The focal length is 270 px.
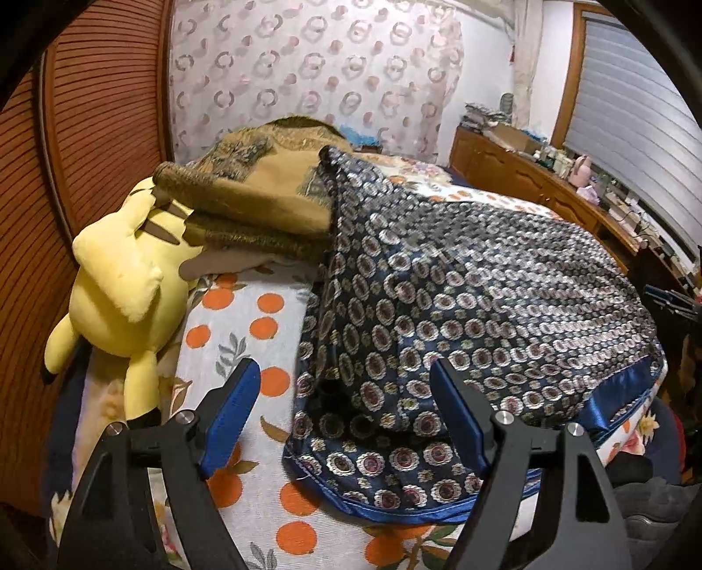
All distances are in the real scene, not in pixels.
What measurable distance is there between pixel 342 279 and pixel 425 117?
7.660 ft

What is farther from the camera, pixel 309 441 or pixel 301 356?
pixel 301 356

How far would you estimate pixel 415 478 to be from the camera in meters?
0.113

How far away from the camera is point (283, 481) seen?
0.376 ft

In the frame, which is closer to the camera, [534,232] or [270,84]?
[534,232]

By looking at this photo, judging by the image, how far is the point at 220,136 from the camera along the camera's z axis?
1.673 metres

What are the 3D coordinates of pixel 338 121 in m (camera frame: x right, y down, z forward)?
(-0.041, -1.356, 1.807)

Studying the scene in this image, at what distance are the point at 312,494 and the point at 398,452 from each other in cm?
5.1

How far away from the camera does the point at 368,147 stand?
1.806 metres

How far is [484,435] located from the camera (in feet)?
0.213

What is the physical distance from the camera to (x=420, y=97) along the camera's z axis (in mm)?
1704

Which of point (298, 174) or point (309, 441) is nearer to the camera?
point (309, 441)

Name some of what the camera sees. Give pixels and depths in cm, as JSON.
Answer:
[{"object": "yellow plush toy", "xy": [119, 298], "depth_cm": 27.6}, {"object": "orange-print sheet", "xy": [246, 325], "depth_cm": 18.5}]

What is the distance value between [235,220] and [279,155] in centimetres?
14.0

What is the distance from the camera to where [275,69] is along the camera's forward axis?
1.404 meters

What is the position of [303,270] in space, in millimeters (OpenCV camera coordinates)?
(-35, -21, 232)

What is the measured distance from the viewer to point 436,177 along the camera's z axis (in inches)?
50.99

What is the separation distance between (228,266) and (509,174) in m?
1.969
